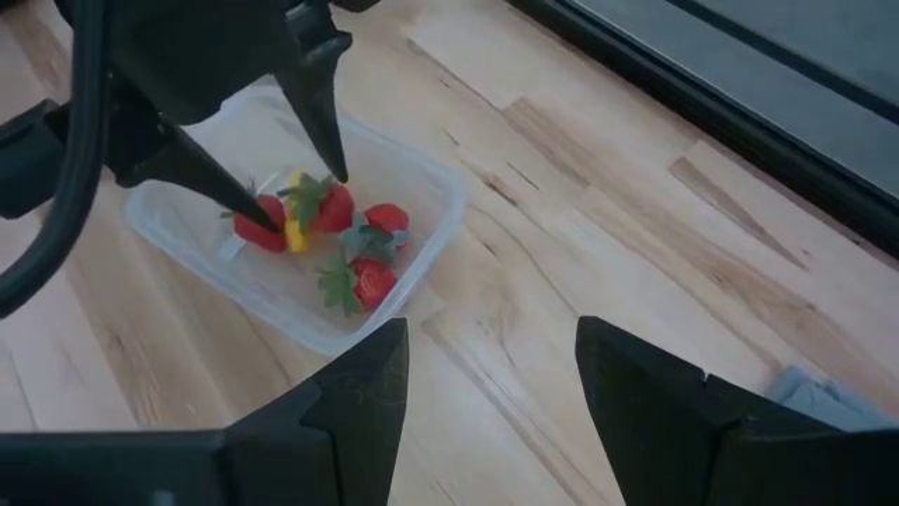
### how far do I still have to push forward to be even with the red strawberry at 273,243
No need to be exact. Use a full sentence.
The gripper's remaining advance to be level with the red strawberry at 273,243 is 174 mm.

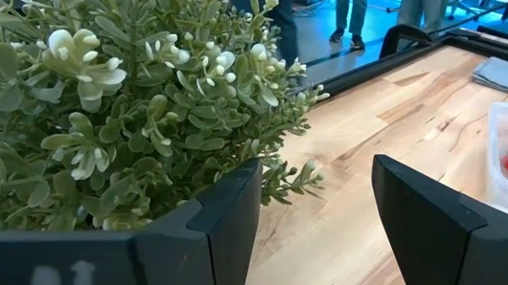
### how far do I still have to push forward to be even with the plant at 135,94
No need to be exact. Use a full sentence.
The gripper's remaining advance to be level with the plant at 135,94 is 13 mm.

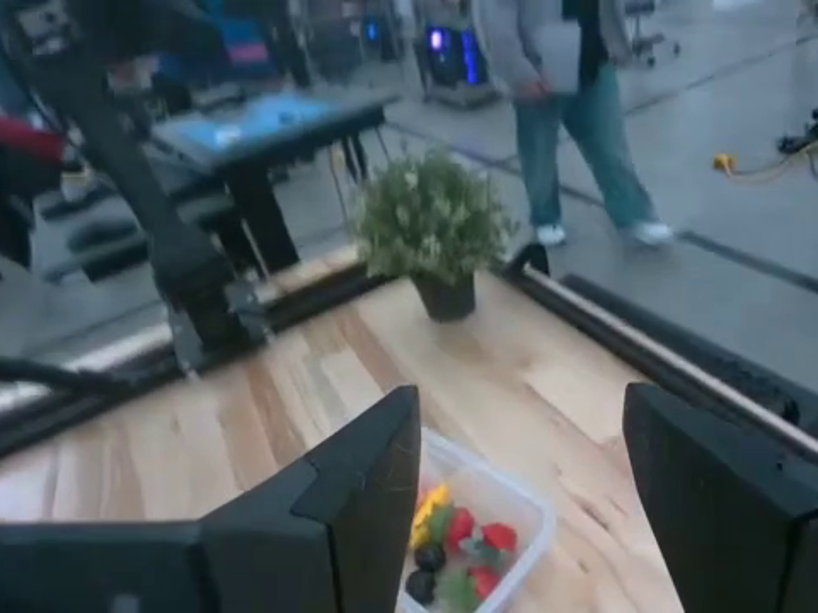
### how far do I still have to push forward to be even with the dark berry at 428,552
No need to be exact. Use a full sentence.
The gripper's remaining advance to be level with the dark berry at 428,552 is 243 mm.

